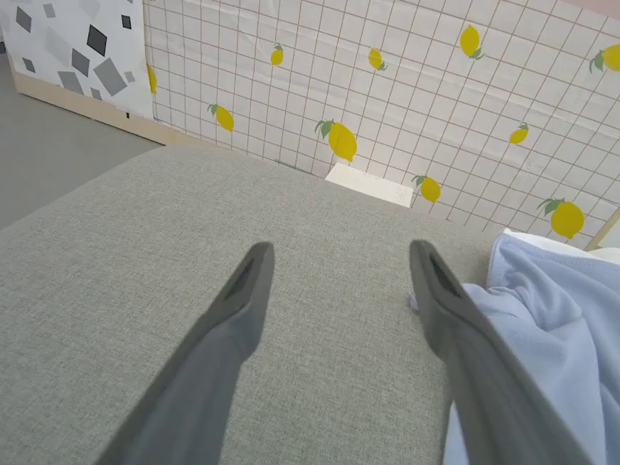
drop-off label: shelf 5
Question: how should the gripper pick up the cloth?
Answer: pinch a raised fold gently

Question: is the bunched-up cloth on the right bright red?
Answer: no, it's light blue

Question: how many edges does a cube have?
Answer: twelve

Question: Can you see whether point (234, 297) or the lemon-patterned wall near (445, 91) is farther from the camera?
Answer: lemon-patterned wall near (445, 91)

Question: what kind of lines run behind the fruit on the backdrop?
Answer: a thin grid of squares

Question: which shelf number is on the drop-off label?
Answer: 5

